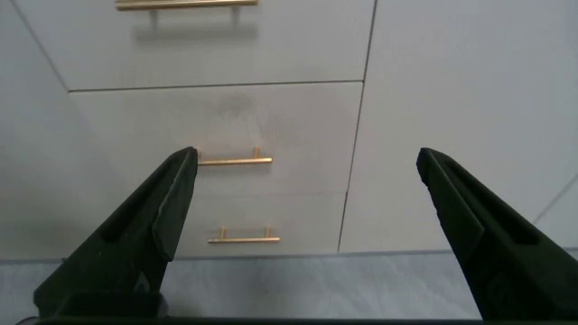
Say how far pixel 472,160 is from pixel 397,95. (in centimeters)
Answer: 22.5 cm
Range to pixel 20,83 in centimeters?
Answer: 37.7 cm
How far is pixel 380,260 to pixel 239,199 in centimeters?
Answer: 44.3 cm
